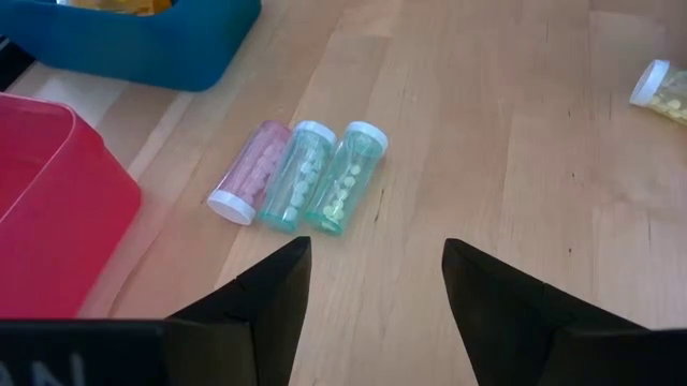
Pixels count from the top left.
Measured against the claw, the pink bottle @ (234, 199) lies left.
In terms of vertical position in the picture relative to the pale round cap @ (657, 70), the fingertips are further down.
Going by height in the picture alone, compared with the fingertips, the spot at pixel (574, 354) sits lower.
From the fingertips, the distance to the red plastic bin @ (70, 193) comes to 16 cm.
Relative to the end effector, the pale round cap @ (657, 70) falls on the right.
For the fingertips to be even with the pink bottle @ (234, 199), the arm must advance 8 cm.
